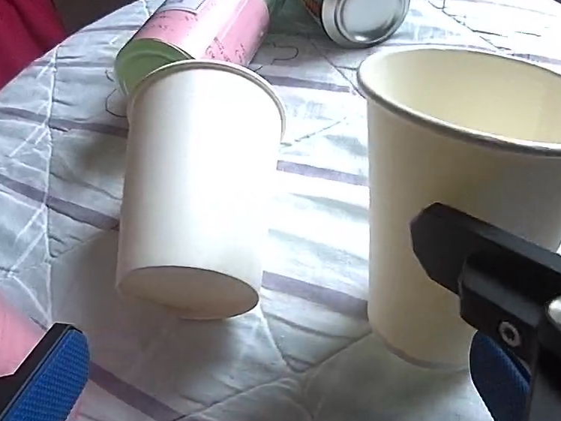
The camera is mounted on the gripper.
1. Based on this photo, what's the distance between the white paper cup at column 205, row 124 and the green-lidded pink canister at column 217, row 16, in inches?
Looks like 4.2in.
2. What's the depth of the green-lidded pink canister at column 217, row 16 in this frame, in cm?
Approximately 24.9cm.
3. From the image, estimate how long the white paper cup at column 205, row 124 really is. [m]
0.104m or so.
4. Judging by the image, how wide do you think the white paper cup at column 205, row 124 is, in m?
Close to 0.057m.
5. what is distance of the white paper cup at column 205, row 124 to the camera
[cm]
I'd estimate 17.2cm.
